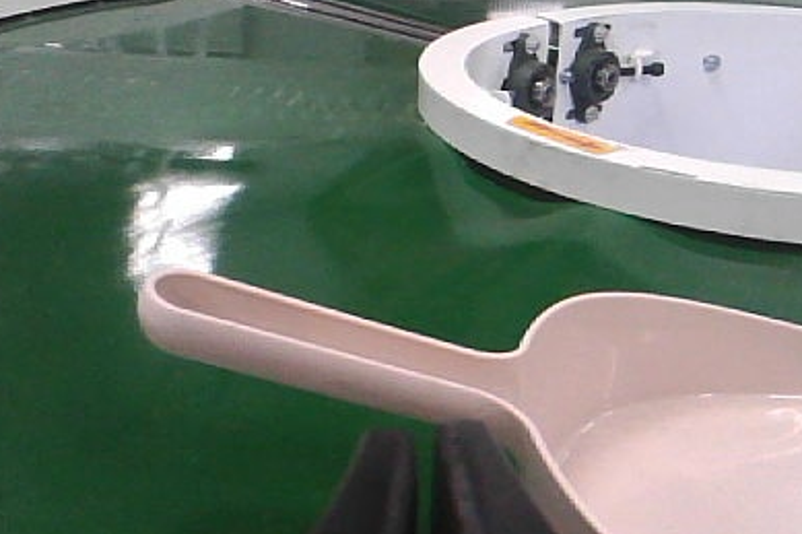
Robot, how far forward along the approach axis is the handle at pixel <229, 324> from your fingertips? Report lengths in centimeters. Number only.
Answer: 18.0
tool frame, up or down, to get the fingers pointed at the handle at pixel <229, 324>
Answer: down
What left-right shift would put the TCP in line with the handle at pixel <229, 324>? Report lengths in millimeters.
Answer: left by 54
